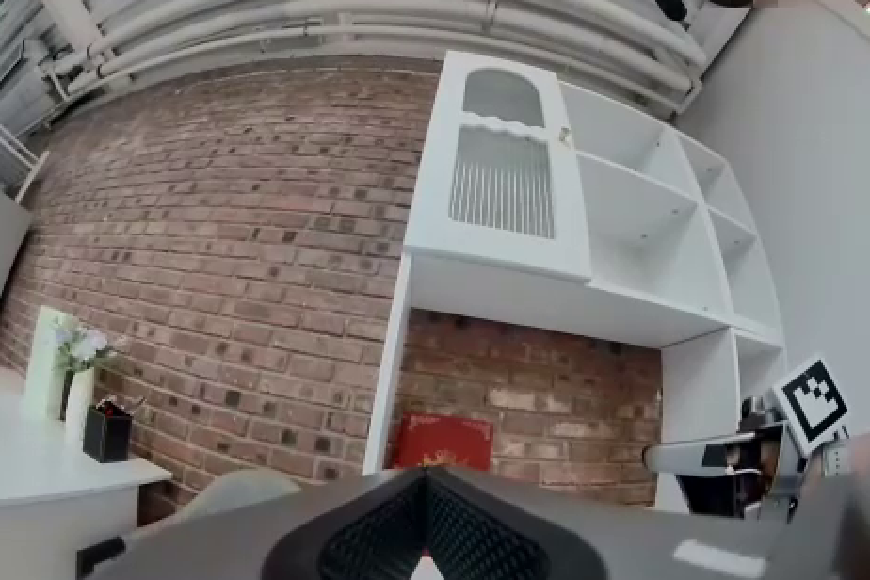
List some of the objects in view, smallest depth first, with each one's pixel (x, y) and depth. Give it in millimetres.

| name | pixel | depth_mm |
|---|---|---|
| white cabinet | [545, 202] | 449 |
| red box | [422, 439] | 517 |

